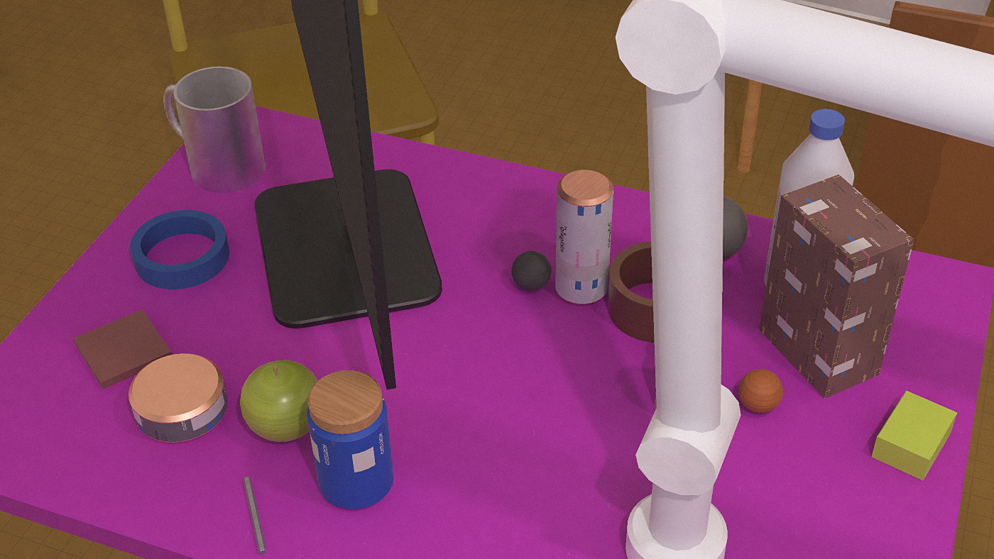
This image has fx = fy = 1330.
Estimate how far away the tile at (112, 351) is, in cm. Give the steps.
Real span ≈ 7.1 cm
Edge pixels: (88, 364), (156, 330)
Span in the image = √((156 - 88)² + (364 - 330)²) = 76 px
Distance from the camera = focal length · real span / span in the image = 1330 · 7.1 / 76 = 124.2 cm
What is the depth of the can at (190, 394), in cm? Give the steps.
Real span ≈ 8.3 cm
Edge pixels: (131, 408), (225, 387)
Span in the image = √((225 - 131)² + (408 - 387)²) = 96 px
Distance from the camera = focal length · real span / span in the image = 1330 · 8.3 / 96 = 115.0 cm
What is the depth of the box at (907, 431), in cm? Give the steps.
Real span ≈ 5.0 cm
Edge pixels: (886, 421), (941, 447)
Span in the image = √((941 - 886)² + (447 - 421)²) = 61 px
Distance from the camera = focal length · real span / span in the image = 1330 · 5.0 / 61 = 109.0 cm
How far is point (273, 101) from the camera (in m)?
2.430
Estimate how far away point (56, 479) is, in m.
1.169
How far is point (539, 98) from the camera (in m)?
3.219
